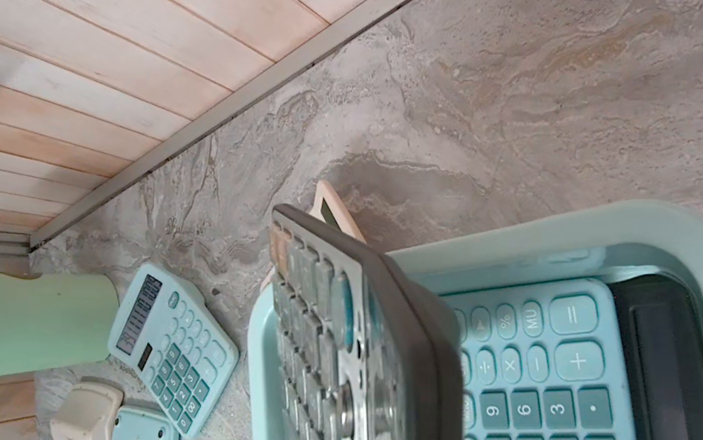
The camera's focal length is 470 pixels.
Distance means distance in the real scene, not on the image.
Pixel (43, 168) from pixel (87, 425), distance?
It's about 30.7cm.

Kindly provide the distance between pixel (689, 85) and pixel (140, 247).
I get 59.7cm.

Pixel (140, 247) further away than pixel (178, 382)? Write 1 for yes and 0 for no.
1

What distance separates pixel (689, 85) from the camera?
It's roughly 24.9cm from the lens.

Depth ordering question: pixel (199, 148) in front of pixel (371, 13) relative to the camera? Write 1 for yes and 0 for no.
0

Determine the distance from pixel (199, 148) to pixel (371, 13).
The distance is about 25.0cm.

depth of pixel (43, 168)
It's 67.7cm away.

Looking at this photo, what's the depth of pixel (87, 425)?
Depth: 60.9cm.

